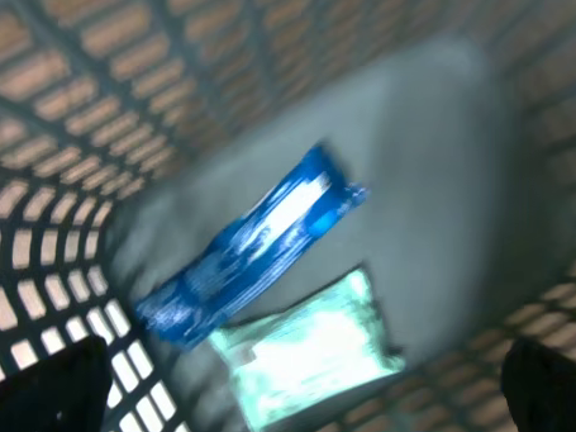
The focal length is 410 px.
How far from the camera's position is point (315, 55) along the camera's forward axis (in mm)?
261

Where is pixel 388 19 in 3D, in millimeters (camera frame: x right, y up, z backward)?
(66, 130, -267)

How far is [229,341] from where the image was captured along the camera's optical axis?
0.330 m

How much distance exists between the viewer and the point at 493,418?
0.237 m

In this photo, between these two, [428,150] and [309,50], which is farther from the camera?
[428,150]

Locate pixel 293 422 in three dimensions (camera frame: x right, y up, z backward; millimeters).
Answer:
(4, -161, -321)

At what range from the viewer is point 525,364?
8.5 centimetres

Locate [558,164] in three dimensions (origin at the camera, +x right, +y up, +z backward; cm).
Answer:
(21.5, 4.1, -31.5)

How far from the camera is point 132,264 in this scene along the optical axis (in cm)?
33.9

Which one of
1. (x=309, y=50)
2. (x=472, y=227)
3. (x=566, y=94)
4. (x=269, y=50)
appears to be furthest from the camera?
(x=472, y=227)

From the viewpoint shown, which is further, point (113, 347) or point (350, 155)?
point (350, 155)

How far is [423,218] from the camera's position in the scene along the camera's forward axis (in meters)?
0.332

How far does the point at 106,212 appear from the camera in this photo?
322mm

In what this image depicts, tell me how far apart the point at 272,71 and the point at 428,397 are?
0.800 ft

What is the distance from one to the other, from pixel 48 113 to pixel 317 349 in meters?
0.227

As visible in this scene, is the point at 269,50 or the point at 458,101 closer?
the point at 269,50

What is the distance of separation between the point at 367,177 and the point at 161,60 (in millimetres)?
196

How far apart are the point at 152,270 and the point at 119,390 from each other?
0.313 feet

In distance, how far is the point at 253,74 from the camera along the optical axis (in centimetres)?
24.3

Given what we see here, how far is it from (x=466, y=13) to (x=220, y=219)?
0.821 feet

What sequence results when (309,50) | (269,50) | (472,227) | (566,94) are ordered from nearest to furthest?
(269,50)
(309,50)
(566,94)
(472,227)

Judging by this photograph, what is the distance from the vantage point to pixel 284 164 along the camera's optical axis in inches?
13.31

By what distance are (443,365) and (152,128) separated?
0.868ft
